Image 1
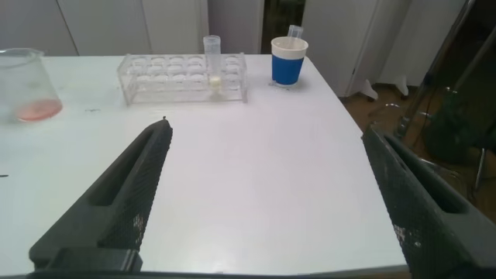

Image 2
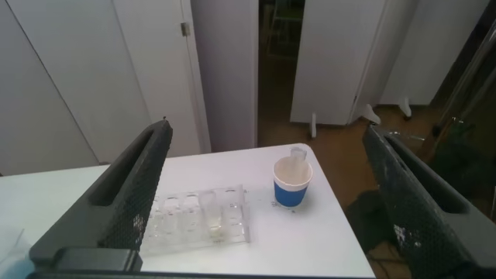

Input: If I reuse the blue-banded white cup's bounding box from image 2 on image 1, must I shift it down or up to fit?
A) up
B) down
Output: A)
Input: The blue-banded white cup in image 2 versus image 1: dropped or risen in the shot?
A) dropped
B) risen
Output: A)
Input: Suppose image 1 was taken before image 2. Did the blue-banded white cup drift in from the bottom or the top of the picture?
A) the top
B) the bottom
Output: A)
